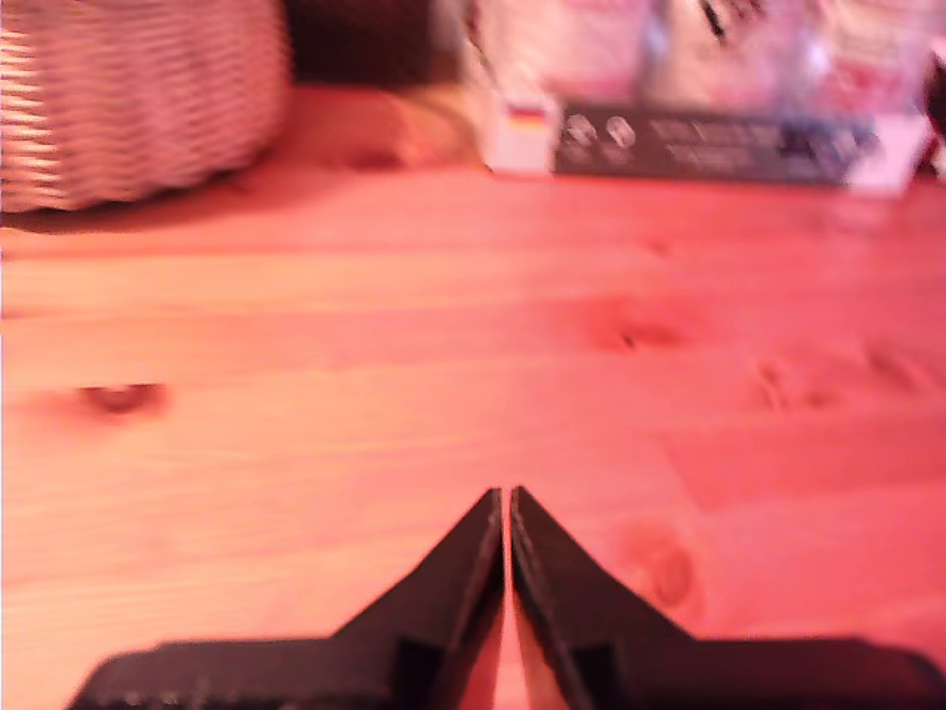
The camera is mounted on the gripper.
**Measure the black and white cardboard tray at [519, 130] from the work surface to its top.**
Around 5.2 cm

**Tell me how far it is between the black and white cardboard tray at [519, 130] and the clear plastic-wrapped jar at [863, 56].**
Around 22.4 cm

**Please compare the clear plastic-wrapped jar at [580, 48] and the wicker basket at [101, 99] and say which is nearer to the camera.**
The wicker basket

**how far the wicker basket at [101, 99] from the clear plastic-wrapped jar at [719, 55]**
Around 35.0 cm

